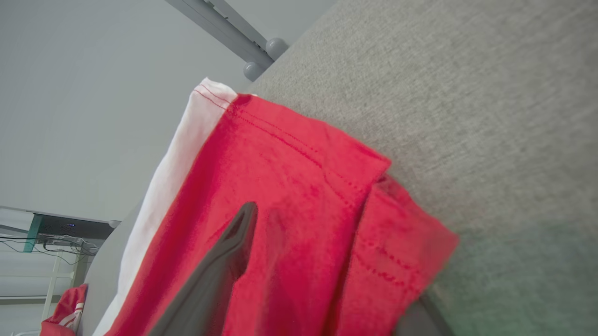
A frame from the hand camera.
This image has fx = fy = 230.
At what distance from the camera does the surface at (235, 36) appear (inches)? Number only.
17.6

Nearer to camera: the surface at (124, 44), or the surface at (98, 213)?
surface at (124, 44)

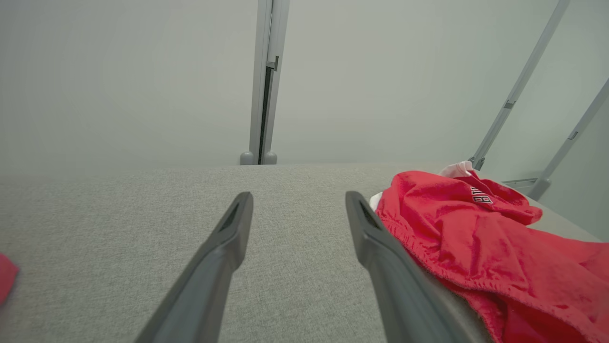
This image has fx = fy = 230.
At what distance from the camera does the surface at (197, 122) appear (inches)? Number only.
23.4

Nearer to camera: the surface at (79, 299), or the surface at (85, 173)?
surface at (79, 299)

